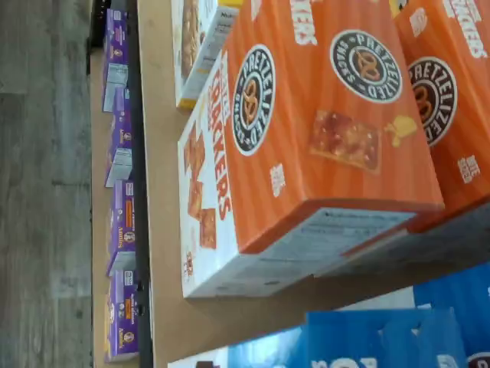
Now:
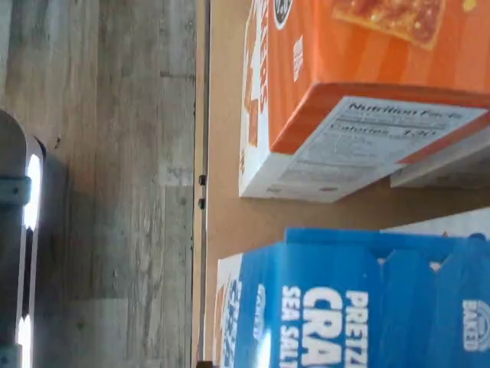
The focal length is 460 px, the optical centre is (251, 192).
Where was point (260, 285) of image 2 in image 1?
[277, 366]
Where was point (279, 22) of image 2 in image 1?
[245, 150]
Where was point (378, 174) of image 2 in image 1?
[318, 266]
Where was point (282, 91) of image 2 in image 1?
[257, 204]
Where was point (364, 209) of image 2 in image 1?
[295, 300]
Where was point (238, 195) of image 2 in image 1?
[183, 297]
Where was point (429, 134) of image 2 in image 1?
[371, 232]
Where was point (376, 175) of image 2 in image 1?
[316, 267]
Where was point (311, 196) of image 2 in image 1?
[254, 291]
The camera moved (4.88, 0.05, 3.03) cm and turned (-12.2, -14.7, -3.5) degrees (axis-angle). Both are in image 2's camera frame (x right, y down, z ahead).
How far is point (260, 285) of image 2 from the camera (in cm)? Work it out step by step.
Match in image 1: (277, 366)
Lens distortion: small
Without the rotation = (277, 366) rotated by (12.2, 14.7, 3.5) degrees = (387, 270)
Parallax in x = 387 - 260 = 127 px
Pixels from centre = 387 - 251 = 136 px
Depth = (focal length * move right - pixels from centre * move ahead) / parallax = (460 * 4.88 - 136 * 3.03) / 127 = (2244.8 - 412.08) / 127 = 1832.72 / 127 = 14.4 cm
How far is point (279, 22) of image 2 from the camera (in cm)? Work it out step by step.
Match in image 1: (245, 150)
Lens distortion: small
Without the rotation = (245, 150) rotated by (12.2, 14.7, 3.5) degrees = (374, 48)
Parallax in x = 374 - 279 = 95 px
Pixels from centre = 374 - 251 = 123 px
Depth = (focal length * move right - pixels from centre * move ahead) / parallax = (460 * 4.88 - 123 * 3.03) / 95 = (2244.8 - 372.69) / 95 = 1872.11 / 95 = 19.7 cm
